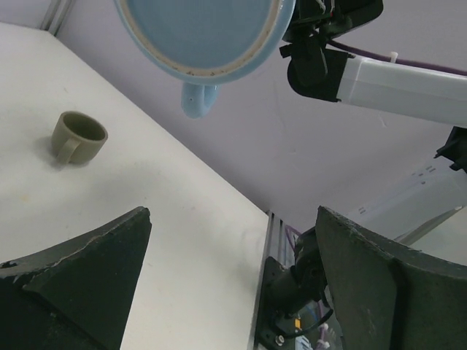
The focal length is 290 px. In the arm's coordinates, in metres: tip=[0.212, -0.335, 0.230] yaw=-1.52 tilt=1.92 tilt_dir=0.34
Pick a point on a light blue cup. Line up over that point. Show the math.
Light blue cup: pixel (208, 43)
Spot straight below the gripper: below the image
Gap right in the image ~ -0.062 m
Gap up in the image ~ 0.047 m
Image right, in the arm's axes = (cos(yaw), sin(yaw)) = (cos(-1.52), sin(-1.52)) = (0.051, -0.999)
Image up, in the arm's axes = (-sin(yaw), cos(yaw)) = (0.999, 0.051)
Move = gap right * image right + gap up * image up = -0.062 * (0.051, -0.999) + 0.047 * (0.999, 0.051) = (0.044, 0.064) m
Goal = tip + move = (0.212, -0.335) + (0.044, 0.064) = (0.256, -0.271) m
Length of the move = sqrt(0.044**2 + 0.064**2) = 0.078 m
Lined up already (within 0.02 m)? 0.078 >= 0.02, so no
